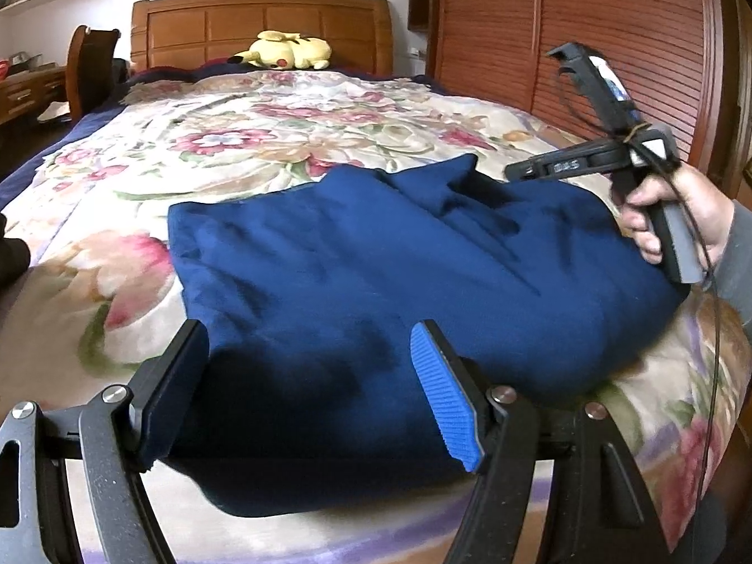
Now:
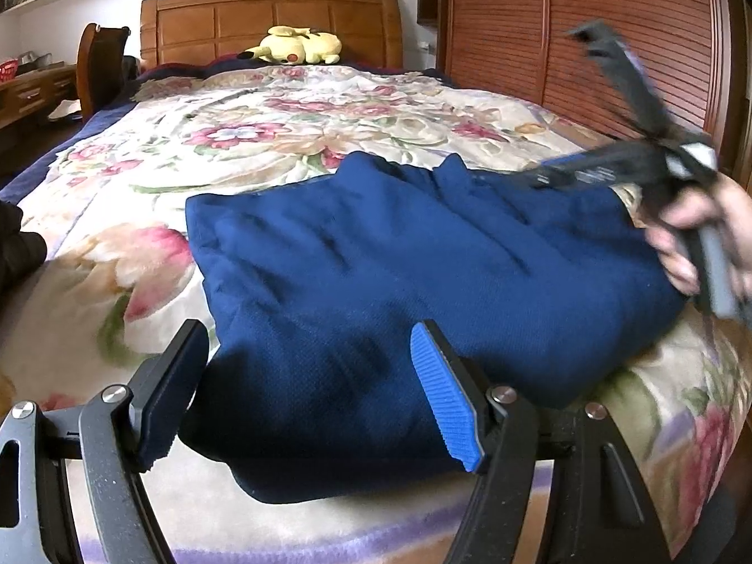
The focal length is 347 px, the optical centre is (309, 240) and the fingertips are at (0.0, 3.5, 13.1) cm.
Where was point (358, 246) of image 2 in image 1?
[337, 257]
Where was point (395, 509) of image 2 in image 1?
[364, 524]
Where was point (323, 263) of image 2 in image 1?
[301, 274]
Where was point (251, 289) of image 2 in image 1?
[228, 300]
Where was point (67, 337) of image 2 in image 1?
[49, 345]
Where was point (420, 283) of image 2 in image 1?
[399, 295]
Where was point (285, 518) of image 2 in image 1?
[256, 530]
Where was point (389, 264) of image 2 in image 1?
[368, 274]
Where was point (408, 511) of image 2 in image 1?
[377, 527]
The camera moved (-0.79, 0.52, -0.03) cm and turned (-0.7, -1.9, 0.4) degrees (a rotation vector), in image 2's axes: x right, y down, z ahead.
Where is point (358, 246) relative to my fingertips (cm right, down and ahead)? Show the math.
Same point in image 1: (337, 257)
Lens distortion: small
Without the rotation = (337, 257) rotated by (0.7, 1.9, -0.4) degrees = (349, 253)
Disparity in x = 349 - 358 = -9 px, too small to triangulate
Estimated depth ≈ 21.9 cm
Right of the camera = (x - centre x) * depth / focal length = (358 - 309) * 21.9 / 347 = 3.1 cm
Down from the camera = (y - centre y) * depth / focal length = (246 - 240) * 21.9 / 347 = 0.4 cm
Offset = (right, down, depth) - fingertips = (3.1, 0.4, 21.9) - (0.0, 3.5, 13.1) = (3.1, -3.1, 8.8) cm
Between the fingers? no
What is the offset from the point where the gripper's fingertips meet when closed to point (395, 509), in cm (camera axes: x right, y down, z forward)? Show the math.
Same point in image 1: (364, 524)
Lens distortion: too large to triangulate
Estimated depth ≈ 11.5 cm
Right of the camera ≈ 3.8 cm
Down from the camera ≈ 11.9 cm
Offset = (right, down, depth) - fingertips = (3.8, 11.9, 11.5) - (0.0, 3.5, 13.1) = (3.8, 8.4, -1.6) cm
Between the fingers? no
